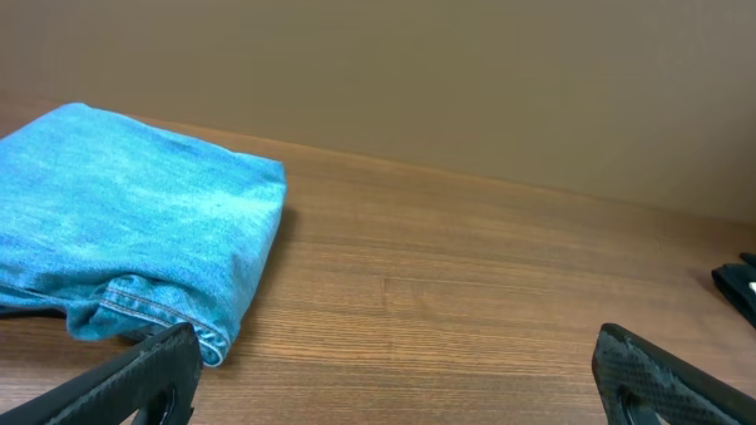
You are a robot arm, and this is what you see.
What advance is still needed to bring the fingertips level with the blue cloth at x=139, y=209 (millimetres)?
205 millimetres
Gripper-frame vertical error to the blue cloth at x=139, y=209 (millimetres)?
71 millimetres down
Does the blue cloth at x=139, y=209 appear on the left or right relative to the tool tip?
left
